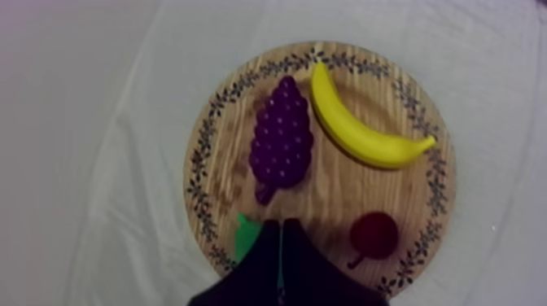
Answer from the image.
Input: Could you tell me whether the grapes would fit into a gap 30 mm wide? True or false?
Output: false
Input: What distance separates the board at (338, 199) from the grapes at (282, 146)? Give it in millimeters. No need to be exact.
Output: about 88 mm
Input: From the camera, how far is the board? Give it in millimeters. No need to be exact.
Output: about 350 mm
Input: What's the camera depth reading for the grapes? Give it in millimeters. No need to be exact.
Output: about 336 mm
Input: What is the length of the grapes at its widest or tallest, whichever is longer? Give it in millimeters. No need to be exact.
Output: about 132 mm
